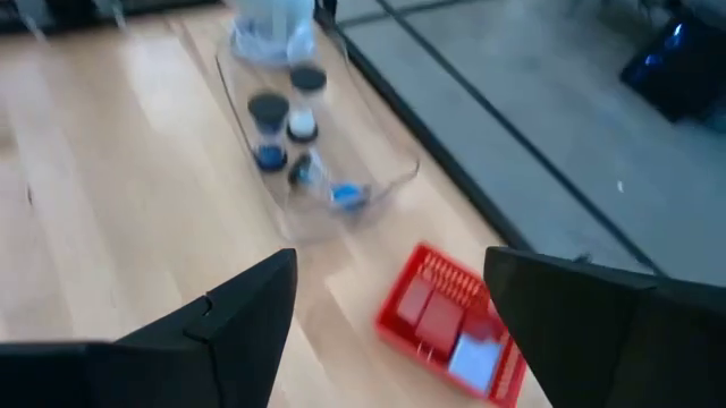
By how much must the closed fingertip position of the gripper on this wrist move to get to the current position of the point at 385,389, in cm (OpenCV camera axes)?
(1.4, 17.5, 27.0)

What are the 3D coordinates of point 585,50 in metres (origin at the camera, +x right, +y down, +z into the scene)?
(1.550, -1.049, 2.523)

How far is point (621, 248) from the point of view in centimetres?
166.7

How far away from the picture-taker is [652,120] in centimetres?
224.4

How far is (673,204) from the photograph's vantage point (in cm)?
189.0

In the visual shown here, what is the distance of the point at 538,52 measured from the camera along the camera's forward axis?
2.392 metres

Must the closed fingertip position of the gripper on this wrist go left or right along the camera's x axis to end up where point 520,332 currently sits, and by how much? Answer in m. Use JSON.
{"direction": "right", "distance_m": 0.028}

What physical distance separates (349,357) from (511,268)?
336 millimetres

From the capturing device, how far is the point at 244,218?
1.475 feet

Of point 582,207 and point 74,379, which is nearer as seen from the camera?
point 74,379

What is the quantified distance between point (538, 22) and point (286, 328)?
310.9 centimetres

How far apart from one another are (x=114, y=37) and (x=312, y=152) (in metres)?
0.365

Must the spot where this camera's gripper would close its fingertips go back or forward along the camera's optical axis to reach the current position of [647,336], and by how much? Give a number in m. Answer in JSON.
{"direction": "back", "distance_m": 0.054}

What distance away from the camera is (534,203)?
5.595ft

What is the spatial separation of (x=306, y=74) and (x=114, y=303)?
33.0 cm

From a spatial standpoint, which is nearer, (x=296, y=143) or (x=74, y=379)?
(x=74, y=379)

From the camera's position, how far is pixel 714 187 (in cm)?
202.0

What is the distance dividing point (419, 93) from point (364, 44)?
0.443 meters

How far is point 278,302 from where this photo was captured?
0.088m

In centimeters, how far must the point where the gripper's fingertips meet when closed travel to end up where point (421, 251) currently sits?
31.4

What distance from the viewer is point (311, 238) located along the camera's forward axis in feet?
1.487

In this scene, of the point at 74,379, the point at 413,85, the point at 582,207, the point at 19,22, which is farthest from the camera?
the point at 413,85

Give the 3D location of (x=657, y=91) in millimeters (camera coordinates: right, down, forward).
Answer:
(1855, -696, 2288)

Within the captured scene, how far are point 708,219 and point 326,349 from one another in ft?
7.708

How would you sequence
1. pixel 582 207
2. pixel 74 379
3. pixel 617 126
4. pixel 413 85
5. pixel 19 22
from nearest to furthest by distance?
1. pixel 74 379
2. pixel 19 22
3. pixel 582 207
4. pixel 413 85
5. pixel 617 126

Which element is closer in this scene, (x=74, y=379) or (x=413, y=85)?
(x=74, y=379)

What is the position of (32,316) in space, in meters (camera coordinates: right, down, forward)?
(-0.316, 0.110, 0.352)
